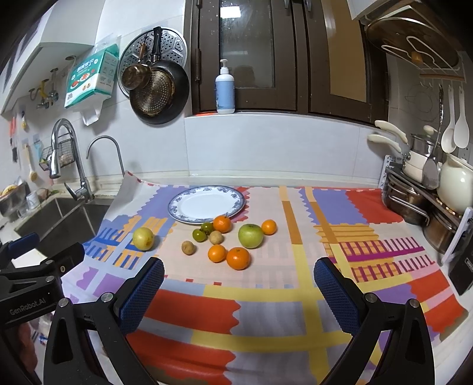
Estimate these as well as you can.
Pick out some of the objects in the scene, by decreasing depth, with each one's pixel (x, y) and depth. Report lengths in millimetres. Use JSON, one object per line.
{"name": "blue and white plate", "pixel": [200, 205], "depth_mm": 517}
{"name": "black frying pan", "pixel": [165, 95], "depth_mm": 450}
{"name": "small green fruit", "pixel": [207, 227], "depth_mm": 391}
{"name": "orange tangerine", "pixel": [269, 227], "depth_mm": 386}
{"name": "small green fruit", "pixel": [198, 235], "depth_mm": 369}
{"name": "green apple", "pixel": [250, 236], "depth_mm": 339}
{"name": "green apple", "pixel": [143, 237], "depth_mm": 331}
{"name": "orange tangerine", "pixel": [217, 253], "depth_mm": 318}
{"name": "orange tangerine", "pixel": [238, 258], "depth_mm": 299}

